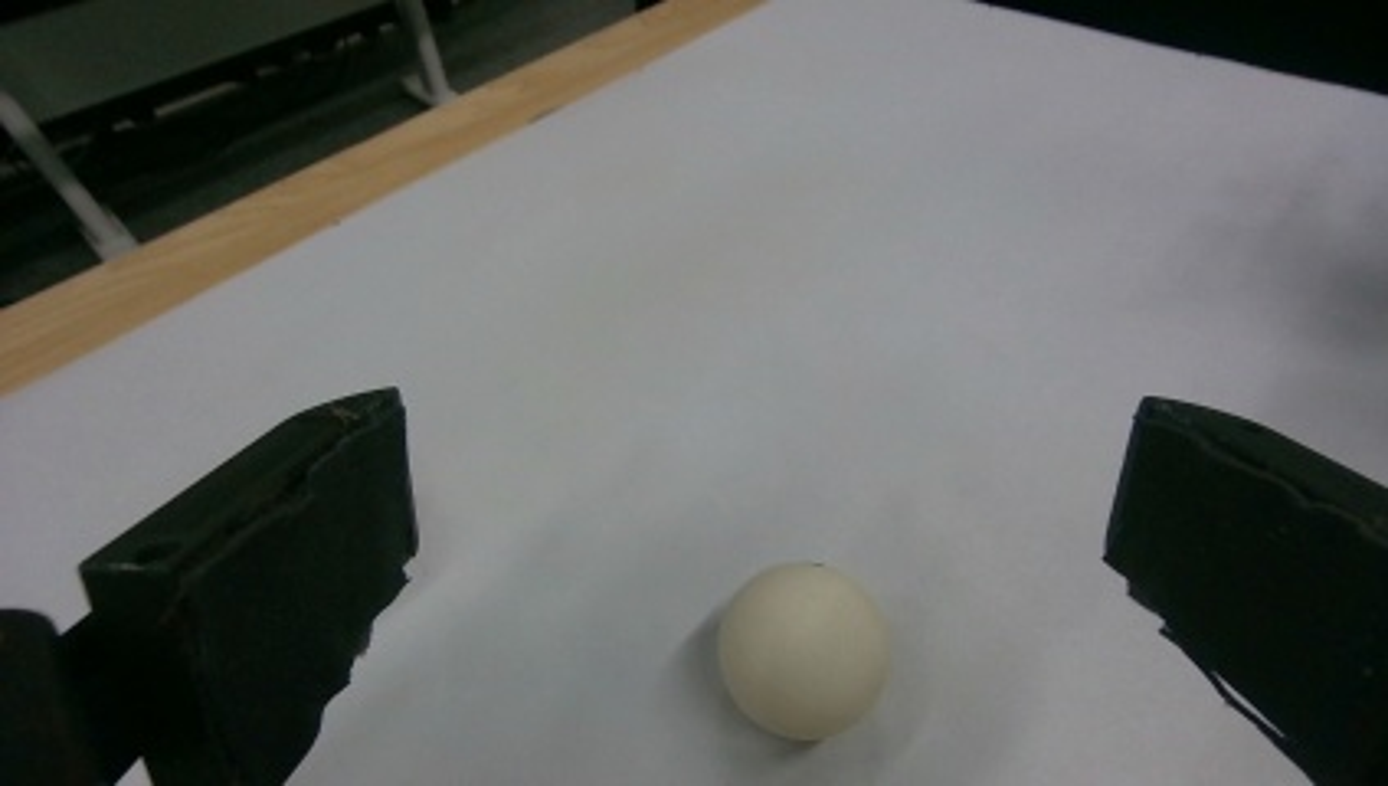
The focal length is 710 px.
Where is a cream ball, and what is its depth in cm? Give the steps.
Location: (803, 650)
Edges: (754, 579), (852, 726)
Size in pixels = sqrt((852 - 754)**2 + (726 - 579)**2) = 177 px
Actual size ~ 3.8 cm
Distance = focal length * actual size / size in pixels = 710 * 3.8 / 177 = 15.2 cm
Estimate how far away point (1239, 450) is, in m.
0.07
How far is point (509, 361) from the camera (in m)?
0.26
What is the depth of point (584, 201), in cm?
33.2
